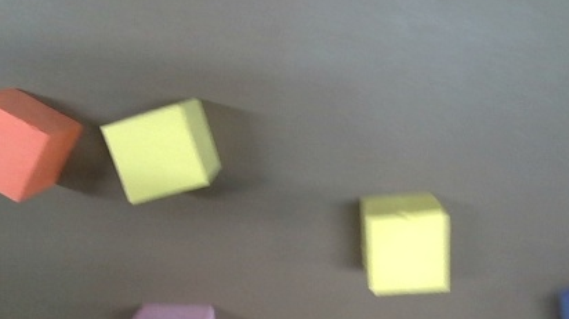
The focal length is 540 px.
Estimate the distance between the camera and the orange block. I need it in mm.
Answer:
~387 mm
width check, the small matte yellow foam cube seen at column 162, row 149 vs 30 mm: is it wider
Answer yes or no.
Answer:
yes
